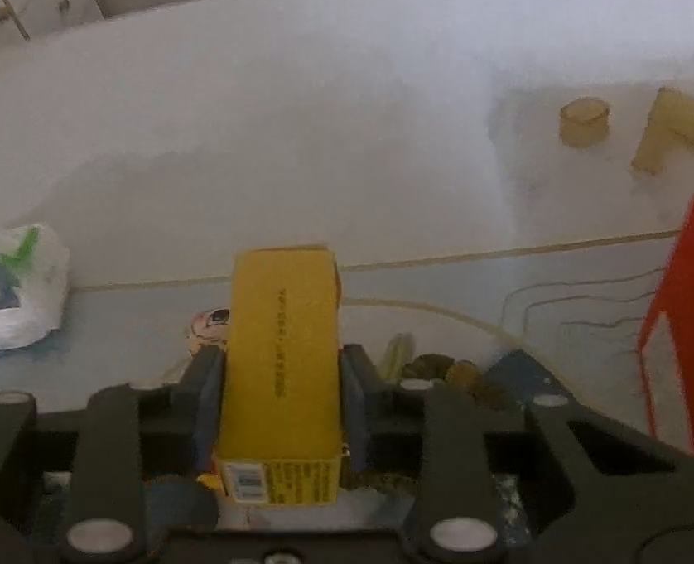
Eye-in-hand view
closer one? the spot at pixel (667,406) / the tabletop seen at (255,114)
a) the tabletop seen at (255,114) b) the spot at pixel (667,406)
b
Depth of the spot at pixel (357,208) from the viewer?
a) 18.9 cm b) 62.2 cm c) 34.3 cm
c
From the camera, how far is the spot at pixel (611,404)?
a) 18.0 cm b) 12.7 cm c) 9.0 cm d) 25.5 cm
d
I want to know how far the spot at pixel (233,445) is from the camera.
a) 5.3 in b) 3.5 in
a
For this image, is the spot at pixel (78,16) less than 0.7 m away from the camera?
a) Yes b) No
b
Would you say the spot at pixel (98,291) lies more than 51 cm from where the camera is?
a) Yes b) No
b
